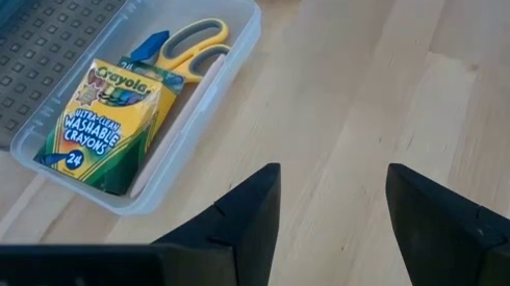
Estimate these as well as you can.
[request] How wide does the hand have to open to take the green-and-yellow crayon box near column 94, row 149? No need to be exact.
[reply] About 75 millimeters across.
